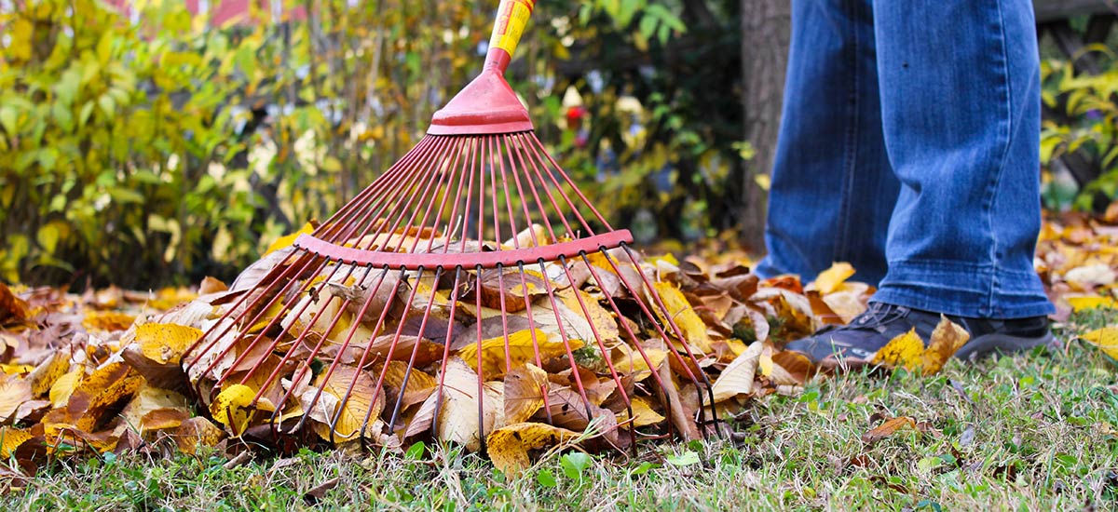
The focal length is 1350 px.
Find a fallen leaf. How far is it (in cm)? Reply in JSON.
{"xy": [513, 351], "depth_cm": 127.6}
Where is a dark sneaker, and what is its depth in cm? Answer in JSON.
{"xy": [923, 322], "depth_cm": 152.3}
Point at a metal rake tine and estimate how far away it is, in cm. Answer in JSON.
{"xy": [633, 339], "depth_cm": 123.8}
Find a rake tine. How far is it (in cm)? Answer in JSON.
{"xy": [686, 346], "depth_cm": 123.5}
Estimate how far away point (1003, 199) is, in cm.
150.2
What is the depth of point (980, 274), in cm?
149.6
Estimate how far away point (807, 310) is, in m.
1.674
